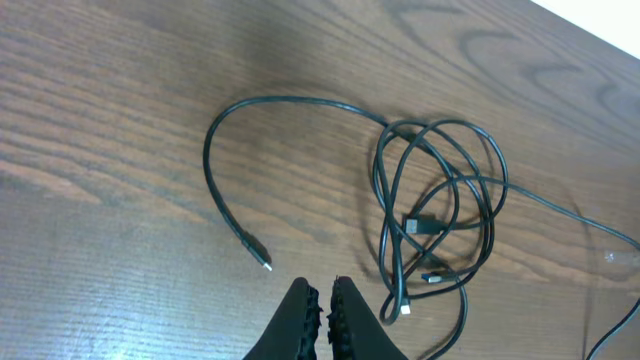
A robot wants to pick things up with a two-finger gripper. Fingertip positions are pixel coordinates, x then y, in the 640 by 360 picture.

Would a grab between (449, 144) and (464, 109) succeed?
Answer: No

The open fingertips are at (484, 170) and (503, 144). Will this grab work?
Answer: Yes

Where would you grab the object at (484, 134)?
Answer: [[485, 171], [498, 136]]

